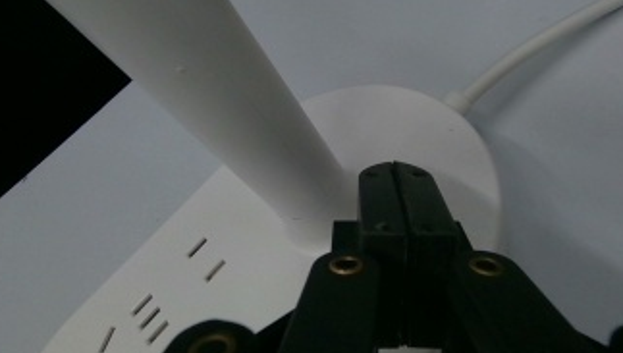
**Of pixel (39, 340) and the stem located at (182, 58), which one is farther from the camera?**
Pixel (39, 340)

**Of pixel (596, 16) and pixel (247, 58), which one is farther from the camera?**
Pixel (596, 16)

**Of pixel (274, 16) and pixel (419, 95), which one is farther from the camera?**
Pixel (274, 16)

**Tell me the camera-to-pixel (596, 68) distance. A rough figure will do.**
6 inches

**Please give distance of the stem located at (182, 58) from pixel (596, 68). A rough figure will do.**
6 inches

